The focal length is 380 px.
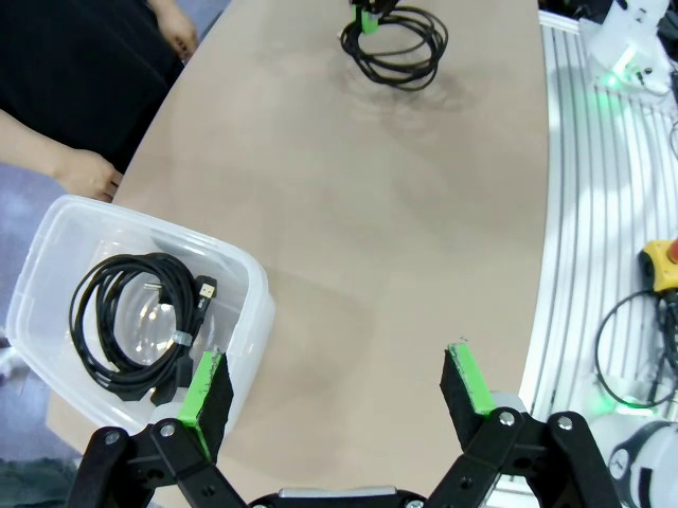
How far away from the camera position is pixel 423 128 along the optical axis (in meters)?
0.475

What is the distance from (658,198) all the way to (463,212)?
472mm

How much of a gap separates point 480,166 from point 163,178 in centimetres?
43.7

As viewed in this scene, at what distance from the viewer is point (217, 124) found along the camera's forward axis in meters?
0.529

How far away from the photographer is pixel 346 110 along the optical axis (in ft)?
1.642

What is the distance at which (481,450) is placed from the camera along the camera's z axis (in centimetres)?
8.3

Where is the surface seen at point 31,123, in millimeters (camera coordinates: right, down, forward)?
(-516, -231, 466)

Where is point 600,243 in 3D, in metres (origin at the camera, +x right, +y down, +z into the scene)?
(0.434, -0.027, 0.534)

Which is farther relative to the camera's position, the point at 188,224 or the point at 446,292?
the point at 188,224

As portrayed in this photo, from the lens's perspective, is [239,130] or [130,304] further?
[239,130]

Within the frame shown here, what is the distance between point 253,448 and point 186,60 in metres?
0.797

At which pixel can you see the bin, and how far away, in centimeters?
(249, 319), 31.4 centimeters

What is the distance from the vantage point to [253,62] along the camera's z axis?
56.2 centimetres

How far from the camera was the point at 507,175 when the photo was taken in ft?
1.437

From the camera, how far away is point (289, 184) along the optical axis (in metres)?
0.476

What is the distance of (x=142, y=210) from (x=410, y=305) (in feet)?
1.285

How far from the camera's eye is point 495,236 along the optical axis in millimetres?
417

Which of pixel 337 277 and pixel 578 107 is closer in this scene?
pixel 337 277
